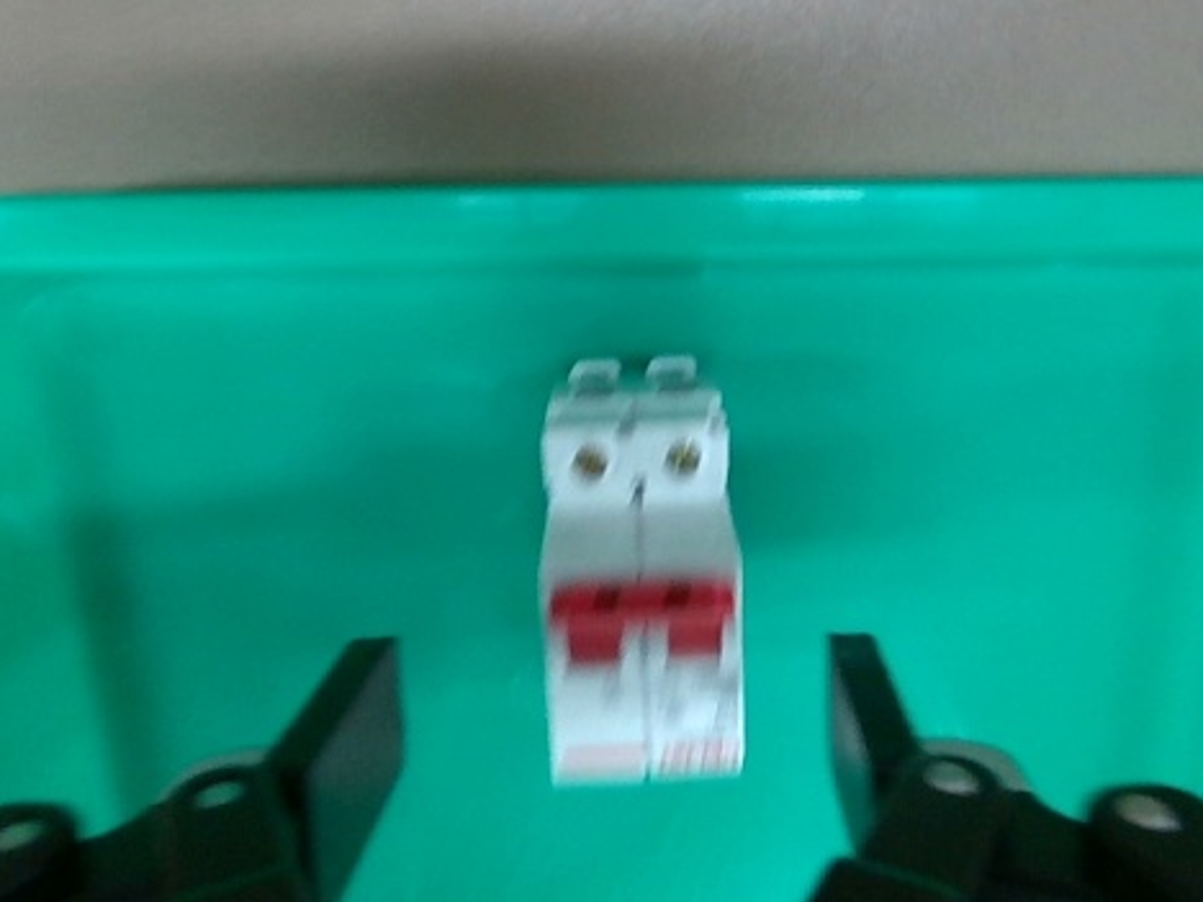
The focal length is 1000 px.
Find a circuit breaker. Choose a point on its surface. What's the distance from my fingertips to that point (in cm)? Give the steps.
Where the fingertips would meet: pixel (611, 674), depth ≈ 16.4 cm
Circuit breaker: pixel (643, 571), depth ≈ 17.4 cm
Ahead = object depth − fingertip depth = 17.4 − 16.4 = 1.0 cm
Right of the fingertips ≈ 0.5 cm
Down from the fingertips ≈ -1.4 cm
Distance = √(ahead² + right² + down²) = √(1.0² + 0.5² + (-1.4)²) = 1.8 cm
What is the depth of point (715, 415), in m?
0.195
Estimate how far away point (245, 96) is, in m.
0.211
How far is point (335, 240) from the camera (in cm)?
19.2
